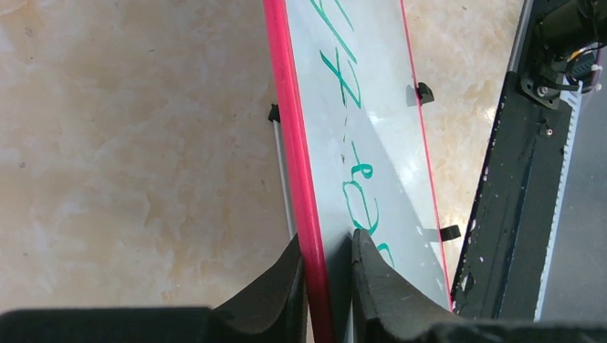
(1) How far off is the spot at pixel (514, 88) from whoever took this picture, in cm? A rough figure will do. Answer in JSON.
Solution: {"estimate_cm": 48}
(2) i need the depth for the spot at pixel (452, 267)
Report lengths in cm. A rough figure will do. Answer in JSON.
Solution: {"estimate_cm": 41}
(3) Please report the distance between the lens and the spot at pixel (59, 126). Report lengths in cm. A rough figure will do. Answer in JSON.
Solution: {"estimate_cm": 31}
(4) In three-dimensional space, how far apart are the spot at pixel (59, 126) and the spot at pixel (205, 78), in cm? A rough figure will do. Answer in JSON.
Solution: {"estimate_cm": 12}
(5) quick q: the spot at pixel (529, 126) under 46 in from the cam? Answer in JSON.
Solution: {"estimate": true}
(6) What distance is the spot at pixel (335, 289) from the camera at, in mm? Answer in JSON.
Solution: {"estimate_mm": 119}
